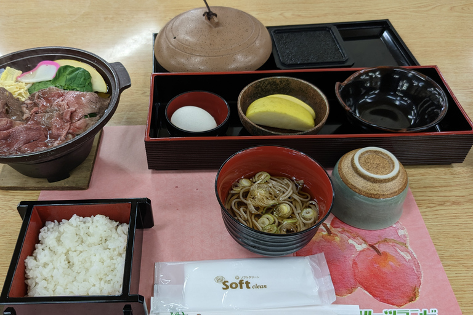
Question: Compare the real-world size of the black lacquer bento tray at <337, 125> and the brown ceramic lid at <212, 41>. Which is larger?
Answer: The black lacquer bento tray.

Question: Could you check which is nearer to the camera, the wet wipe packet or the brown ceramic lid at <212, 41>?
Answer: The wet wipe packet.

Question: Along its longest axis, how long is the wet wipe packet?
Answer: 6.7 inches.

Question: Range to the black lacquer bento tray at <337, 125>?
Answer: 24.8 inches.

